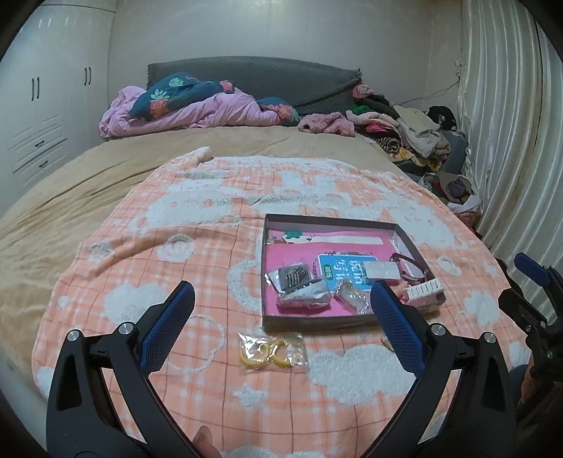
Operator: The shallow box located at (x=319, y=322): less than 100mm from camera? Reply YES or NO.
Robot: NO.
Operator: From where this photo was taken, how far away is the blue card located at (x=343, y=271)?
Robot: 359mm.
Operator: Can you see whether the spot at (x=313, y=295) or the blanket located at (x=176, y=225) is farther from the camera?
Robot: The blanket located at (x=176, y=225).
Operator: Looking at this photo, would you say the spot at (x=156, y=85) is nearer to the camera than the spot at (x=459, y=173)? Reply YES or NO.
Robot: YES.
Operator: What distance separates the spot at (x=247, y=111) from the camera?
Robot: 1327mm.
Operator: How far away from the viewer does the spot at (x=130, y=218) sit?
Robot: 416mm.
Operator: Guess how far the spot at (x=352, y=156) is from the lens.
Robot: 1002mm.
